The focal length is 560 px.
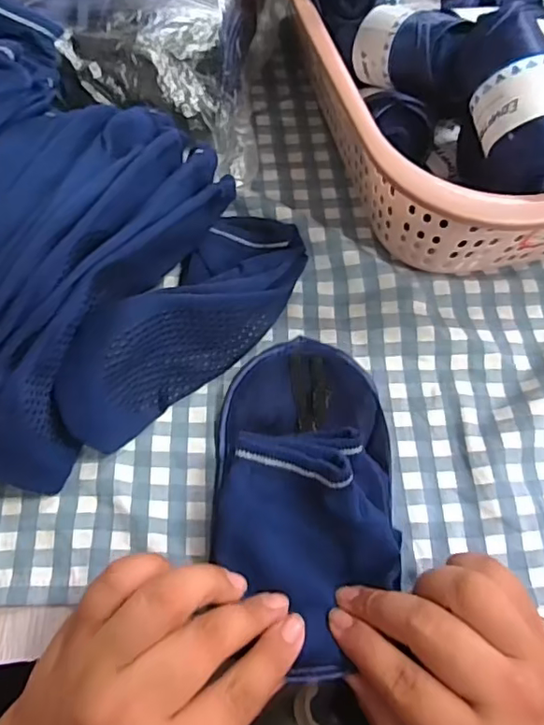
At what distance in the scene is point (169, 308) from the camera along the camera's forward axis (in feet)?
0.999

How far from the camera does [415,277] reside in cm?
36.6

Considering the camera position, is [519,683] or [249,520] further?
[249,520]

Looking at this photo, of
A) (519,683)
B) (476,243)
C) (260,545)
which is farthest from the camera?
(476,243)

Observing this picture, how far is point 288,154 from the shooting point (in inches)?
16.63

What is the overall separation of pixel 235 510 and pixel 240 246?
0.172 metres

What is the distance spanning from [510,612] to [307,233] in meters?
0.245

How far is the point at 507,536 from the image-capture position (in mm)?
301

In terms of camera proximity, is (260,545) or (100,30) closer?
(260,545)

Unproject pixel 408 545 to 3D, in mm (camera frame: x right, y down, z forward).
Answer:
(72, 96, 298)

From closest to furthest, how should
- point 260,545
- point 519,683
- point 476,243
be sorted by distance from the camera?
1. point 519,683
2. point 260,545
3. point 476,243

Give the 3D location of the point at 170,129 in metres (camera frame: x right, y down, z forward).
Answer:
(-0.057, -0.131, 0.318)

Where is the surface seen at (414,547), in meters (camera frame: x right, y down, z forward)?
(0.075, 0.098, 0.298)

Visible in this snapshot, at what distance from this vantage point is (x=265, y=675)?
0.229 metres

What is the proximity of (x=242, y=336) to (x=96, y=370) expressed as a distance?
90 millimetres

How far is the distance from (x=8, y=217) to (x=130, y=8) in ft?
0.564

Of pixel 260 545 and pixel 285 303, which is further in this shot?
pixel 285 303

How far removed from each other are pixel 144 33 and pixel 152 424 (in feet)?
0.783

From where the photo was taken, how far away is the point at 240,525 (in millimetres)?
269

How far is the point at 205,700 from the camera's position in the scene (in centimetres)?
21.5

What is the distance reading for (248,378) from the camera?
1.047 feet

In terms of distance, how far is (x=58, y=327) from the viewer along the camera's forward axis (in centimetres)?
27.5

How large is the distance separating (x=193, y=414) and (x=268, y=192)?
0.175 m
